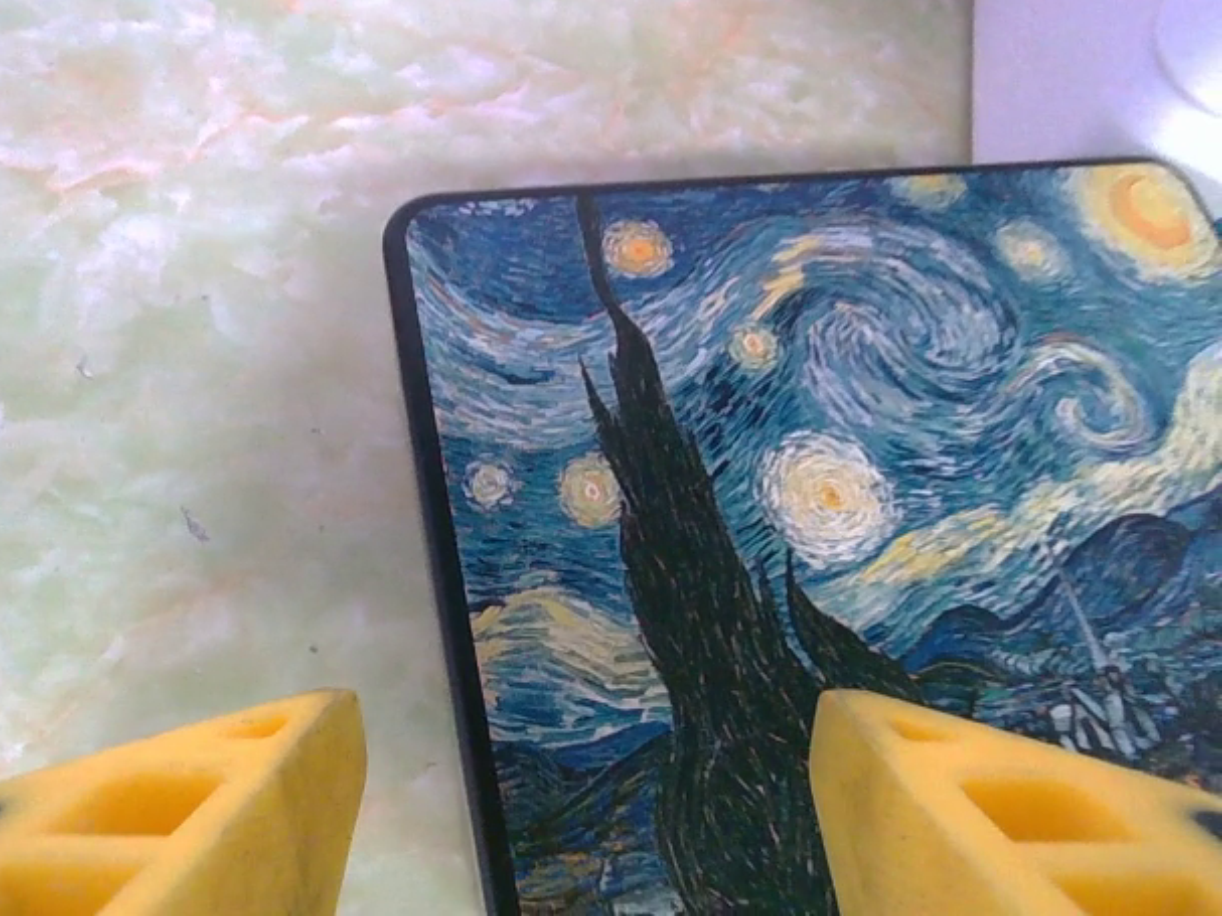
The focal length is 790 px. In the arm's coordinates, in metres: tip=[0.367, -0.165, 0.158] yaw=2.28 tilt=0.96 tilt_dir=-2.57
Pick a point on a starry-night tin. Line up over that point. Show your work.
Starry-night tin: pixel (820, 514)
Where the gripper would land: (526, 719)
Offset right in the image ≈ 0.063 m
Offset up in the image ≈ 0.045 m
Image right, in the arm's axes = (cos(yaw), sin(yaw)) = (cos(2.28), sin(2.28)) = (-0.651, 0.759)
Image up, in the arm's axes = (-sin(yaw), cos(yaw)) = (-0.759, -0.651)
Move = offset right × image right + offset up × image up = 0.063 × (-0.651, 0.759) + 0.045 × (-0.759, -0.651) = (-0.075, 0.019) m
Goal = tip + move = (0.367, -0.165) + (-0.075, 0.019) = (0.292, -0.146) m
Distance to move = √((-0.075)² + 0.019²) = 0.077 m
Lined up already (within 0.02 m)? 0.077 ≥ 0.02, so no
